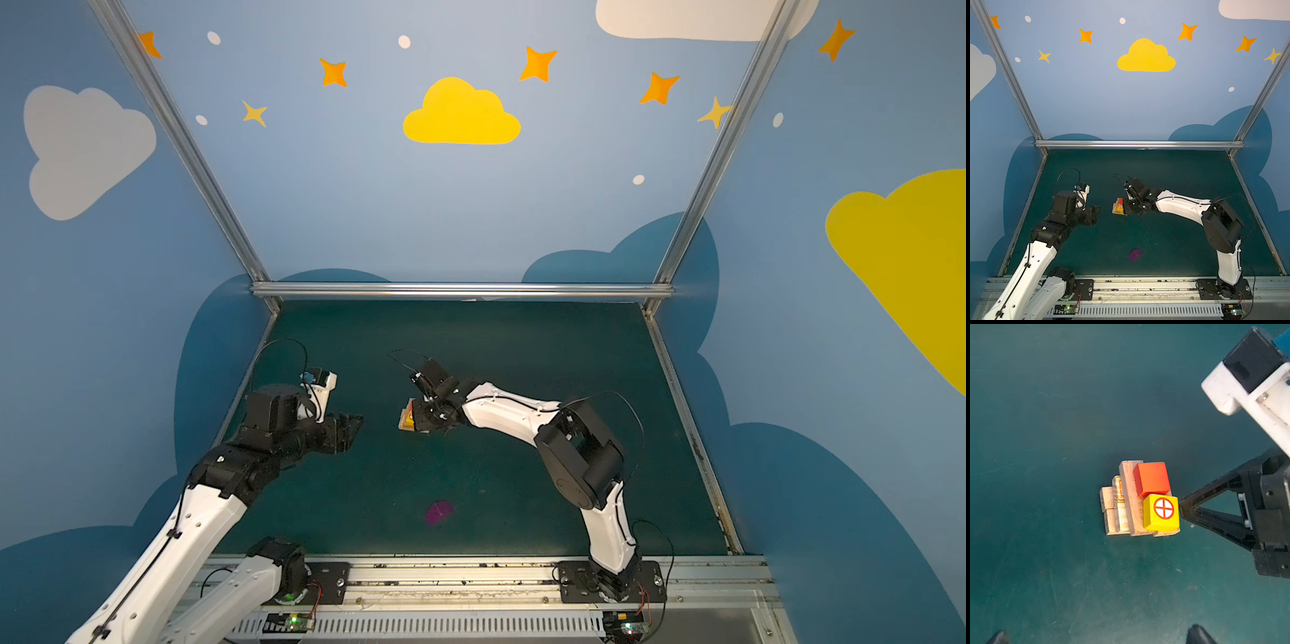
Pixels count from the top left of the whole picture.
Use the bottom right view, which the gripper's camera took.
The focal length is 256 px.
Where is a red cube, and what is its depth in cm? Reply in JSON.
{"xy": [1152, 478], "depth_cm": 25.6}
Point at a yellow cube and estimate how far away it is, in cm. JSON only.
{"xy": [1161, 513], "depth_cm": 24.1}
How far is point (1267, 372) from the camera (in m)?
0.164
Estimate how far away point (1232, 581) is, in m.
0.300
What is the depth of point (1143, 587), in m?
0.277
